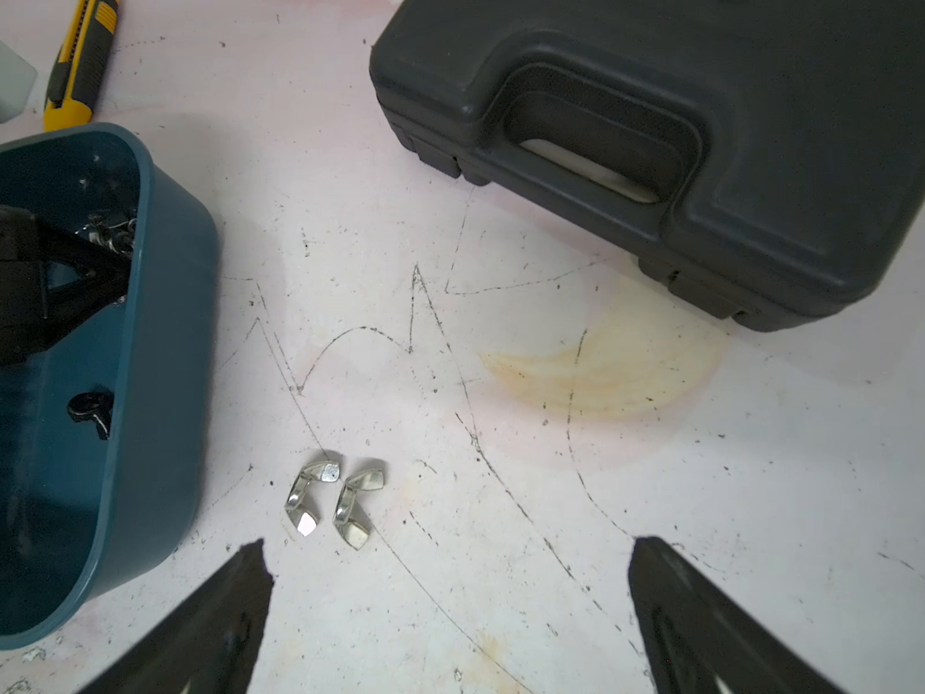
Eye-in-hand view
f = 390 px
**Along the approach vector, what's the offset from the TCP to the black case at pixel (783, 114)?**
0.10 meters.

**Am I to the right of the black case, meaning I should slide left?**
No.

**For the tool to point directly at the black case, does it move up or down in the camera picture?**
Up.

